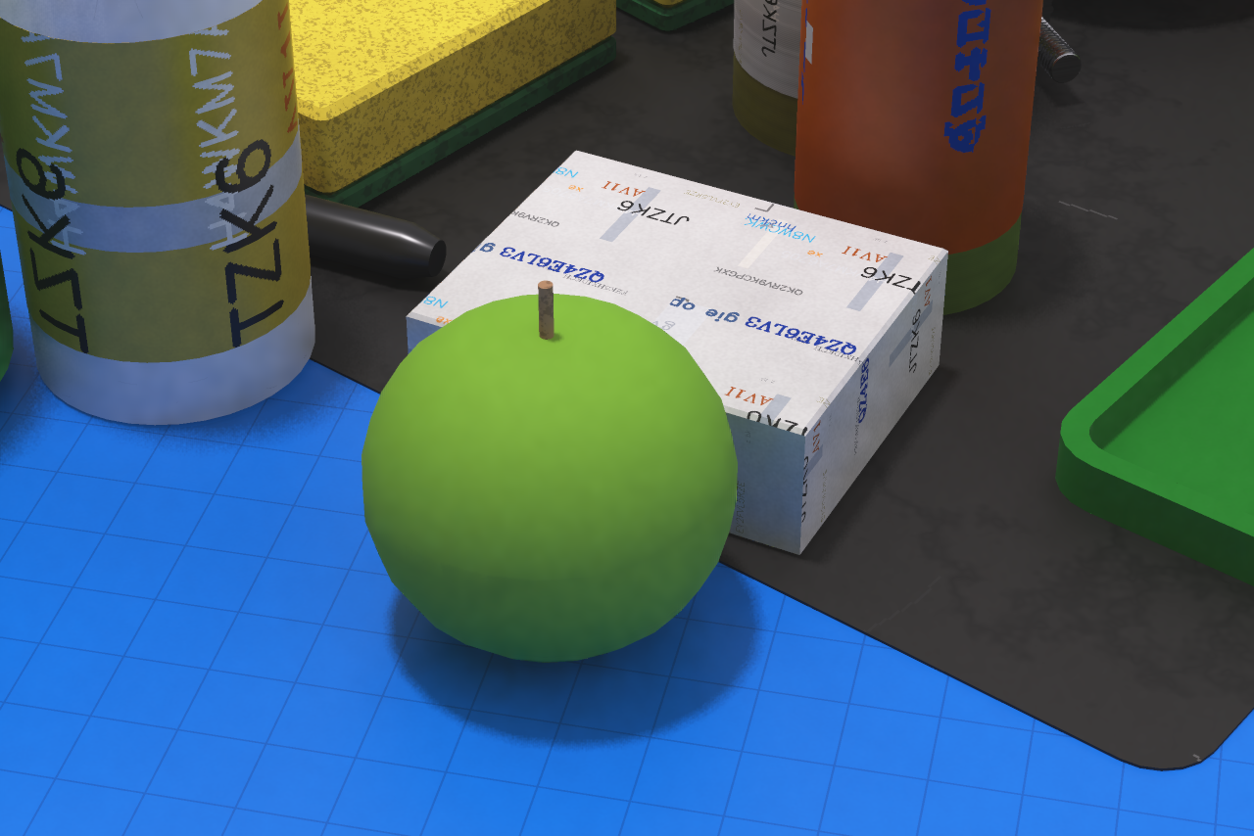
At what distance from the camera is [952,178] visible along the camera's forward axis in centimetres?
55.7

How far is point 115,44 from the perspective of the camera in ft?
1.629

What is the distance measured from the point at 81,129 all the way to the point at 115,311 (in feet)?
0.131

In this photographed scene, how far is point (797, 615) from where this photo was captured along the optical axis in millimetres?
502

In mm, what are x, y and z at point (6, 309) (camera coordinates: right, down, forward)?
(-123, -21, 552)

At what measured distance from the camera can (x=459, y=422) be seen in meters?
0.457

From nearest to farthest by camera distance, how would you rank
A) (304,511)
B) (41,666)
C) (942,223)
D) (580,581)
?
(580,581) → (41,666) → (304,511) → (942,223)

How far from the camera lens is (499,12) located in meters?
0.624

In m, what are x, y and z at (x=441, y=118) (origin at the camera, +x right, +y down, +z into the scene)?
(-0.041, -0.066, 0.620)

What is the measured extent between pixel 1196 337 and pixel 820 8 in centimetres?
10.0

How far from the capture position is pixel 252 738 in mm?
476

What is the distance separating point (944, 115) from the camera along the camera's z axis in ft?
1.798

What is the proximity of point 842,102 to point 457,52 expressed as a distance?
0.335 feet

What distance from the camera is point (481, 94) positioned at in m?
0.627

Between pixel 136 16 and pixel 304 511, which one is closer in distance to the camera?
pixel 136 16

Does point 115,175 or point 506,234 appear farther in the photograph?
point 506,234

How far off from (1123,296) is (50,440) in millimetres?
221

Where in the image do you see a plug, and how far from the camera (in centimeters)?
(372,240), 58.2 centimeters
